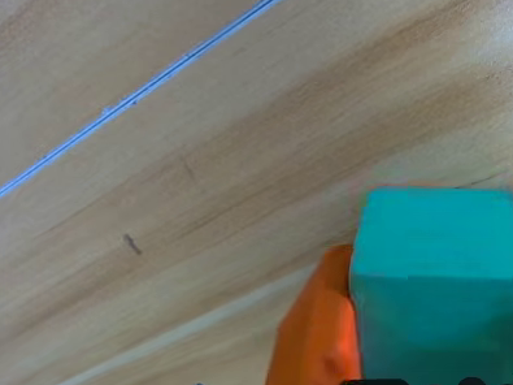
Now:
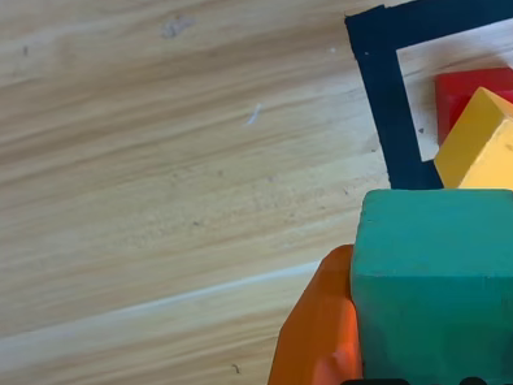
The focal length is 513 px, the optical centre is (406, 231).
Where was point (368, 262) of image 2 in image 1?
moved
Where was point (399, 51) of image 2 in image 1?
out of view
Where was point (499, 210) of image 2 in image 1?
moved
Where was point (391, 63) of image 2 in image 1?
out of view
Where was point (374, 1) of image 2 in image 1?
out of view
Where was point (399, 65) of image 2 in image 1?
out of view
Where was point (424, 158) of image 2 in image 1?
out of view
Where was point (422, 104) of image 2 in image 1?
out of view
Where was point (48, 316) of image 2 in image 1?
out of view
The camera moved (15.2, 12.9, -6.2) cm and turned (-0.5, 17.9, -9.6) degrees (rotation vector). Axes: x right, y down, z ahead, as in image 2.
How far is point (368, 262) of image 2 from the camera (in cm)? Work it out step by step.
Match in image 1: it moved, so can't triangulate
Depth ≈ 11.2 cm
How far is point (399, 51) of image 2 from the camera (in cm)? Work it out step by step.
Match in image 1: out of view, so can't triangulate
Depth ≈ 25.4 cm
